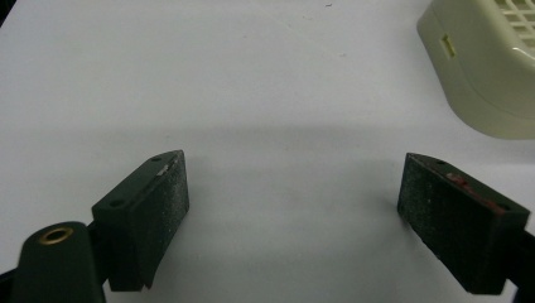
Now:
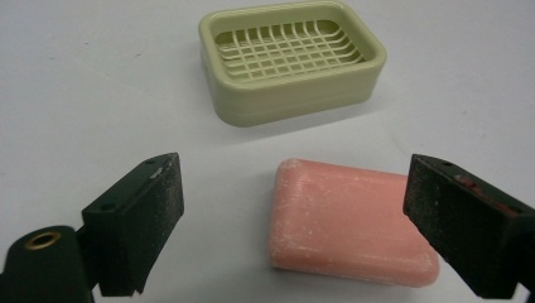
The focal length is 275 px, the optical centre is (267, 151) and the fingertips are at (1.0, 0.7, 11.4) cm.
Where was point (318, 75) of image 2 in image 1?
out of view
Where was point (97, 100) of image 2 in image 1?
[281, 58]
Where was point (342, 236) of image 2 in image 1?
out of view
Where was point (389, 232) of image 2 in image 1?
out of view
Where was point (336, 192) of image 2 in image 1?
out of view
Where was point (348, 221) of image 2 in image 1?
out of view
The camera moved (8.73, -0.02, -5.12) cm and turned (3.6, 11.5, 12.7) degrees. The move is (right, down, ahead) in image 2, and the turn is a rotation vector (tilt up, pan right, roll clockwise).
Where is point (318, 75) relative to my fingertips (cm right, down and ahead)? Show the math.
In image 1: out of view, so can't triangulate
Depth by eye ~ 17.1 cm
Right of the camera = (x - centre x) * depth / focal length = (318 - 267) * 17.1 / 275 = 3.2 cm
Down from the camera = (y - centre y) * depth / focal length = (75 - 151) * 17.1 / 275 = -4.7 cm
Offset = (right, down, depth) - fingertips = (3.2, -4.7, 17.1) - (1.0, 0.7, 11.4) = (2.2, -5.4, 5.7) cm
Would the fingertips close on that exact spot? no
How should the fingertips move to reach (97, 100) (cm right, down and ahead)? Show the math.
In image 1: (281, 58)
Lens distortion: small
Without the rotation = (281, 58) rotated by (-3.6, -11.5, -12.7) degrees = (207, 81)
Shift in x = 207 - 97 = 110 px
Pixels from centre = 207 - 267 = -60 px
Depth = (focal length * move right - pixels from centre * move ahead) / shift = (275 * 8.73 - (-60) * (-5.12)) / 110 = (2400.75 - 307.2) / 110 = 2093.55 / 110 = 19.0 cm
Right of the camera ~ -11.9 cm
Down from the camera ~ -3.6 cm
Offset = (right, down, depth) - fingertips = (-11.9, -3.6, 19.0) - (1.0, 0.7, 11.4) = (-12.9, -4.3, 7.6) cm
Would the fingertips close on that exact spot? no
